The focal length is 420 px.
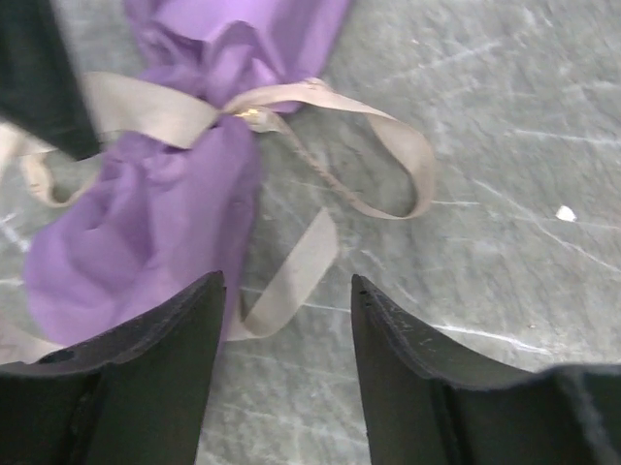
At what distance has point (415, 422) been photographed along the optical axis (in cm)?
6.6

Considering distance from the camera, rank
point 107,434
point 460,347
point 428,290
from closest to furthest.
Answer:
point 107,434 < point 460,347 < point 428,290

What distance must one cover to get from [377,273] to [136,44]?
9.83 inches

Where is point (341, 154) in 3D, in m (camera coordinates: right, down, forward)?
(0.020, -0.051, 0.277)

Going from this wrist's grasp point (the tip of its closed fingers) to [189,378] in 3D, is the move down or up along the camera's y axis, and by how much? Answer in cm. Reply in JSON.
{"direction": "down", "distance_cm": 1.9}

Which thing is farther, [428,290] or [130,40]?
[130,40]

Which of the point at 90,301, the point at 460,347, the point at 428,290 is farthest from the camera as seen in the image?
the point at 428,290

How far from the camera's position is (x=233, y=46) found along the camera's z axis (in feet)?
0.728

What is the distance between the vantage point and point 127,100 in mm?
192

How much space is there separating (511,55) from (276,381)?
10.05 inches

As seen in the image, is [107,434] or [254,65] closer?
[107,434]

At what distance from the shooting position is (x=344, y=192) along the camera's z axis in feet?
0.890

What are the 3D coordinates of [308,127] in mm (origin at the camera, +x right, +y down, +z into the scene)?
(-2, -71, 283)

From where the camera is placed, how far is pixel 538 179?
254 mm

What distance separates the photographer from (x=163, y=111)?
200mm

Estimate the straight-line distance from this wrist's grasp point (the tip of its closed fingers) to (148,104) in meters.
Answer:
0.115

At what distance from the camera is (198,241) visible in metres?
0.213

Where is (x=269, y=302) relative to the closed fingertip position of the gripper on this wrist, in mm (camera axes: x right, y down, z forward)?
(-18, 27, 121)

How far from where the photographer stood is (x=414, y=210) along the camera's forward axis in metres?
0.263

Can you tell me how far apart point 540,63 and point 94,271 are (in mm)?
296

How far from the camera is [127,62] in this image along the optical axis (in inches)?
12.42

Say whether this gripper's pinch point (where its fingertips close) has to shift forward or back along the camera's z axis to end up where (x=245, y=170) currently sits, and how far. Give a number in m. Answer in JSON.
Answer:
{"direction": "forward", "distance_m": 0.088}

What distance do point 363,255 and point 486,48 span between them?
15.6 centimetres

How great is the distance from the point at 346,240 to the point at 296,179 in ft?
0.174

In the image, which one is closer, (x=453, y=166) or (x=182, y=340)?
(x=182, y=340)

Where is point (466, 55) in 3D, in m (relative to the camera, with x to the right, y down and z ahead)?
(0.101, -0.115, 0.273)

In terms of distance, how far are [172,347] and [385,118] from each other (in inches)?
7.83
